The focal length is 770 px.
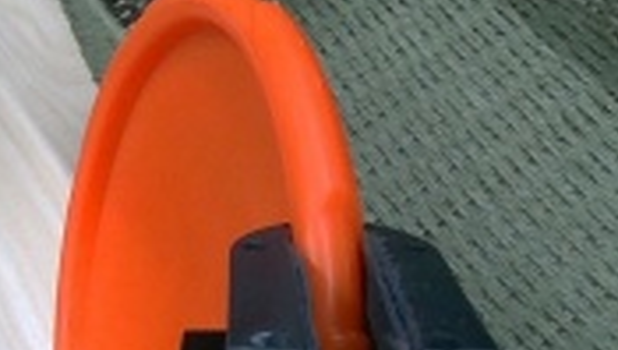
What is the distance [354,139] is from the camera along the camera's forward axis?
0.435m

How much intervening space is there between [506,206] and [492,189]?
0.012 metres

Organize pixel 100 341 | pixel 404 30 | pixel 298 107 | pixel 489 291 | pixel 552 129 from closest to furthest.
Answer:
pixel 298 107, pixel 100 341, pixel 489 291, pixel 552 129, pixel 404 30

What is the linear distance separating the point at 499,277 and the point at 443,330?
32.3cm

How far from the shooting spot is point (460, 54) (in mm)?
462

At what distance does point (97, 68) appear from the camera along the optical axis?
0.414 meters

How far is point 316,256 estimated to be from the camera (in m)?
0.098

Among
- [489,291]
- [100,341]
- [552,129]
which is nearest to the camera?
[100,341]

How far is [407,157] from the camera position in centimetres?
42.8

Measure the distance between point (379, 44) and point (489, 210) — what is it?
125 millimetres

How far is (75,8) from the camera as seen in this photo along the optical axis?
1.211 ft

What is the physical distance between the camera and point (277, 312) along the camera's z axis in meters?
0.083

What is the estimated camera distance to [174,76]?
20.7 centimetres

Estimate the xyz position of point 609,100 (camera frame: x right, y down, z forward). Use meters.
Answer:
(0.164, -0.040, 0.439)

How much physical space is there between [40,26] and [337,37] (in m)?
0.195

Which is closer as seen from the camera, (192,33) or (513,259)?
(192,33)

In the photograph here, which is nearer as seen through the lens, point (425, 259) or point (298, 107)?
point (425, 259)

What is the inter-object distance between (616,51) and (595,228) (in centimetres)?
11.5

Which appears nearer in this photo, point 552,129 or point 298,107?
point 298,107

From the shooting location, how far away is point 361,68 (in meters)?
0.460

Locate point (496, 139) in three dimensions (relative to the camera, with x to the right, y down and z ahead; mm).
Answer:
(102, -19, 432)

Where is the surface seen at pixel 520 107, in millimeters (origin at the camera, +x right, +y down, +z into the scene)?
(117, -36, 441)

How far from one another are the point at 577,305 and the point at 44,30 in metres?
0.363
